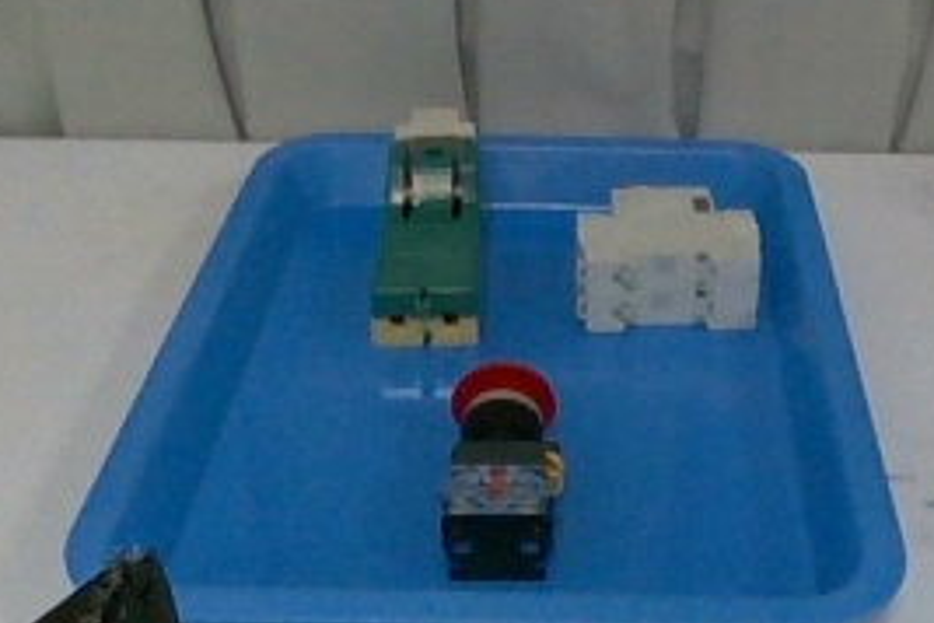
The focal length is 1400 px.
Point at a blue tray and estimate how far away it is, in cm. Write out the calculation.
Position in the image: (285, 442)
Endpoints: (149, 379), (862, 396)
Size in pixels = sqrt((862 - 149)**2 + (396 - 379)**2) = 713 px
Actual size ~ 25.7 cm
Depth = focal length * actual size / size in pixels = 1400 * 25.7 / 713 = 50.5 cm
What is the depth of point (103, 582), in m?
0.09
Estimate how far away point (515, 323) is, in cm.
60.0
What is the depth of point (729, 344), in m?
0.59
